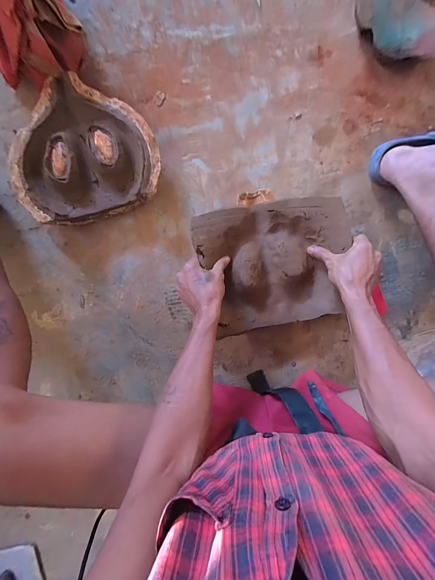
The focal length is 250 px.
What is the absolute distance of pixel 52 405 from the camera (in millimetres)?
320

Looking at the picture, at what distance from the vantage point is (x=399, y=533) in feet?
0.600

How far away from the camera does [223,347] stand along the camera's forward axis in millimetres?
565

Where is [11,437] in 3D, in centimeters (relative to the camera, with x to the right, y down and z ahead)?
(-23.9, 17.1, 28.8)

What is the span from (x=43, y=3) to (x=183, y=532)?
28.90 inches

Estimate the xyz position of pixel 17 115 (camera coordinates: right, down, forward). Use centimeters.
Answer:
(-41.3, -36.0, 51.3)

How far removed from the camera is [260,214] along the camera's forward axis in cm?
49.7

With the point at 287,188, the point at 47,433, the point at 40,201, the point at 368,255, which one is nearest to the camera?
the point at 47,433

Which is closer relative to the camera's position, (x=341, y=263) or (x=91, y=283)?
(x=341, y=263)

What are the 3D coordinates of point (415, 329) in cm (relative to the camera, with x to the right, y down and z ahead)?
(45.0, 9.0, 56.4)

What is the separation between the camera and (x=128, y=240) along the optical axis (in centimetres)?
54.1

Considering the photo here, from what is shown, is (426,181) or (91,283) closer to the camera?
(426,181)

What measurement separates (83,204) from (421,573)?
2.049 ft

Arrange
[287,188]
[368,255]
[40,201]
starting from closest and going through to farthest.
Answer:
[368,255], [40,201], [287,188]

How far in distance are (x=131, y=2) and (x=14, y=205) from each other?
47.2cm

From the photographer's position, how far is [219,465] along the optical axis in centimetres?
27.8

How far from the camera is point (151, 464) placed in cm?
28.7

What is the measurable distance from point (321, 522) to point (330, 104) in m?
0.678

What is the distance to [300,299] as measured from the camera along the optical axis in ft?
1.671

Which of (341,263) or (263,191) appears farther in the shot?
(263,191)

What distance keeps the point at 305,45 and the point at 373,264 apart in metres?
0.474

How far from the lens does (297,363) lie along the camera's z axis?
1.882 ft

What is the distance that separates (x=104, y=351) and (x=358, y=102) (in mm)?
768
